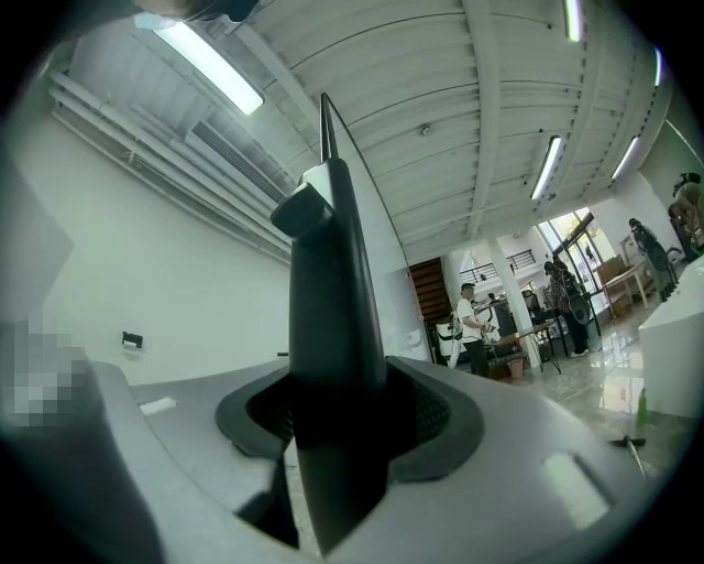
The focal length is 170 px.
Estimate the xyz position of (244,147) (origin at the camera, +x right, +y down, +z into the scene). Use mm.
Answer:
(-1000, -1263, 1201)

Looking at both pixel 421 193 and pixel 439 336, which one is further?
pixel 439 336

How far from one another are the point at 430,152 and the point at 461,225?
1797 millimetres

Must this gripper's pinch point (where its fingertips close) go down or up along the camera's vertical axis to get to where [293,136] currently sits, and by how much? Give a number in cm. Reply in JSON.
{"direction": "up", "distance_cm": 137.1}

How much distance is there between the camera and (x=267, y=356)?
1.781 meters

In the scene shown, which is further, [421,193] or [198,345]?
[421,193]

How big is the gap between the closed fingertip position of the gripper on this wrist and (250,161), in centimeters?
194.6

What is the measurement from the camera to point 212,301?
4.643ft

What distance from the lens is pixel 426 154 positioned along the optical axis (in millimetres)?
1506

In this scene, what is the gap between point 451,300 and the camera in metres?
3.748

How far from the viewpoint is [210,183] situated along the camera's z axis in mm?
1231

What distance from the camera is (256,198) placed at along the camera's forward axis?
1598 mm

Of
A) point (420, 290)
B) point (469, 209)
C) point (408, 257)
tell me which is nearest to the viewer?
point (469, 209)

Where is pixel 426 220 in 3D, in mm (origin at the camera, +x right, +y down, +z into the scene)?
(1307, -954, 2556)

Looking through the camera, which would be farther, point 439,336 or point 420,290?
point 420,290

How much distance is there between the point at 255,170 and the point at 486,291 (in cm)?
503.9

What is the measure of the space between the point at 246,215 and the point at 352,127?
4.853 ft

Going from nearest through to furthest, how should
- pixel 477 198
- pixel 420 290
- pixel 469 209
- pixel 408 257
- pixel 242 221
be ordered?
pixel 242 221 → pixel 477 198 → pixel 469 209 → pixel 408 257 → pixel 420 290

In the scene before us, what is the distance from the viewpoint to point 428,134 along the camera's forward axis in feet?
4.205

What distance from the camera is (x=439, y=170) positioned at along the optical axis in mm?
1690

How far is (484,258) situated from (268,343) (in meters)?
4.861

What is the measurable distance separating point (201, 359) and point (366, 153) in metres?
2.564

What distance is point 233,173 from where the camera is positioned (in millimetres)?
1273

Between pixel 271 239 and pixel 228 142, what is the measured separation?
124.6 centimetres

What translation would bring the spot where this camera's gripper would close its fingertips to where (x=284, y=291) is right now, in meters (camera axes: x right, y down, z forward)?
(-0.954, 0.151, 2.293)

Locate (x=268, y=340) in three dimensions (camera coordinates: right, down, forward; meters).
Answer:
(-0.984, 0.784, 1.875)

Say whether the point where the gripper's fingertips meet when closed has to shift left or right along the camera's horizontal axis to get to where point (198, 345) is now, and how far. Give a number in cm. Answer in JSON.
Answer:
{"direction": "left", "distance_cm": 135.6}
